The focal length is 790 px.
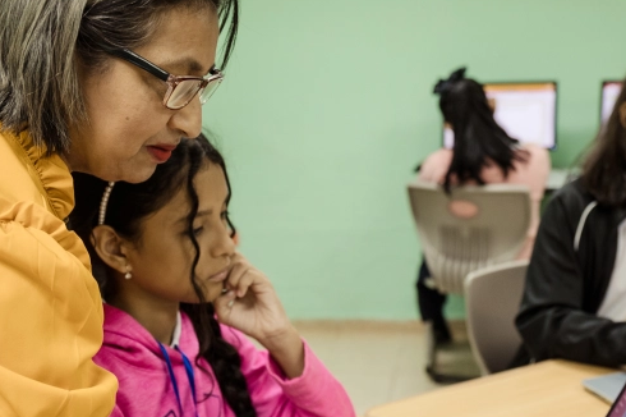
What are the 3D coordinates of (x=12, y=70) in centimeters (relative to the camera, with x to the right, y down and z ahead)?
(-28, -13, 78)

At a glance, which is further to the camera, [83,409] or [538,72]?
[538,72]

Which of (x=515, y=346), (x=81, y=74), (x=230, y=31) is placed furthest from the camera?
(x=515, y=346)

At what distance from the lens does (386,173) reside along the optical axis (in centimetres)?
405

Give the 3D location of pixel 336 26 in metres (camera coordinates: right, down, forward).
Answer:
(0.12, -0.88, 3.98)

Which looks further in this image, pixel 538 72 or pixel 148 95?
pixel 538 72

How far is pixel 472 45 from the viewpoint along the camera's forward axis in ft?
12.6

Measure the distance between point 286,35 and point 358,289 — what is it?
1347 millimetres

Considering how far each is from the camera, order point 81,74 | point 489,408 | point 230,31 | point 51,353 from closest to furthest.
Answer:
point 51,353 → point 81,74 → point 230,31 → point 489,408

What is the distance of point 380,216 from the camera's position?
4093 mm

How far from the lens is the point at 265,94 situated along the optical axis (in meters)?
4.11

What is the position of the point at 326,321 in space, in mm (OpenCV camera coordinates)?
(75, 616, 4242)

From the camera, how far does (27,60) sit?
769 mm

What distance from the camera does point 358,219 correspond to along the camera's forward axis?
4.12m

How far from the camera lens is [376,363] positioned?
142 inches

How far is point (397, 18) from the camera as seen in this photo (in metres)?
3.90

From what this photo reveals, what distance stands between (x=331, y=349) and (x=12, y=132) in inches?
126

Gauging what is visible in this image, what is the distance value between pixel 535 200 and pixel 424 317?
2.55 ft

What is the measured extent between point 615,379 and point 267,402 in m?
0.68

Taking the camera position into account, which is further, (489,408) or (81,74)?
(489,408)

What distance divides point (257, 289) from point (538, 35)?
3.01 metres

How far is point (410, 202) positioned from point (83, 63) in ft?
8.07

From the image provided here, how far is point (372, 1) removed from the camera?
3915mm
